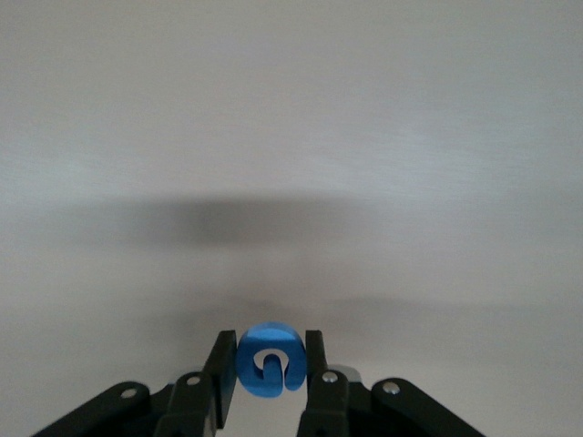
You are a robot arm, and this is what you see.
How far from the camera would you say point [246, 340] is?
5.8 in
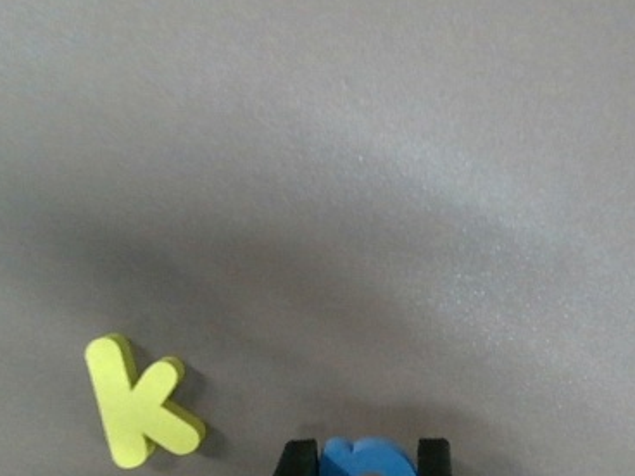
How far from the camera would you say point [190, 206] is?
7.0 in
